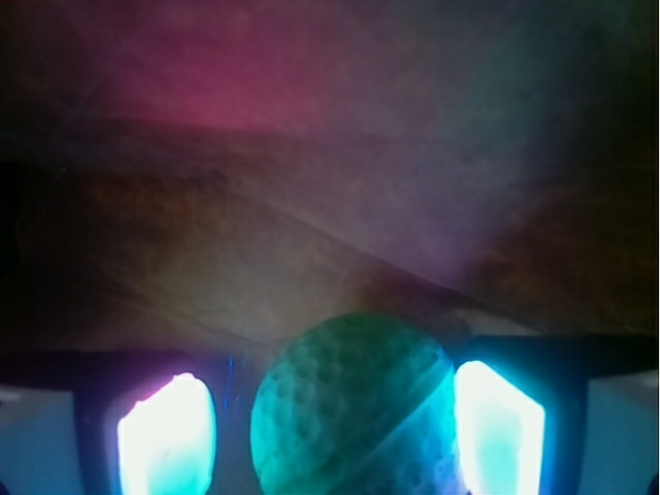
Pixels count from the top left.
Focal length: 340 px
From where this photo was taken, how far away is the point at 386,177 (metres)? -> 0.108 metres
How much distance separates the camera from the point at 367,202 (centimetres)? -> 10.9 centimetres
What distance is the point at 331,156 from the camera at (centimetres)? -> 11.1 centimetres
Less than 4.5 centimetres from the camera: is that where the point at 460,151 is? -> No
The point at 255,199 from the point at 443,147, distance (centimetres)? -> 6.3 centimetres
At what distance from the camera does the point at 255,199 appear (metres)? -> 0.114 metres
